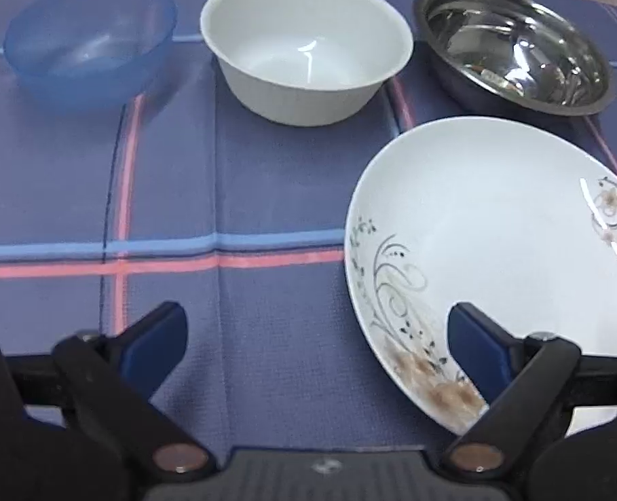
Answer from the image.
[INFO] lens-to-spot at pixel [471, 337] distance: 12.7 centimetres
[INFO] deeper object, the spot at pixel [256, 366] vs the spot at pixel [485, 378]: The spot at pixel [256, 366]
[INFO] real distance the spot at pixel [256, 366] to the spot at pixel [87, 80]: 15.5 centimetres
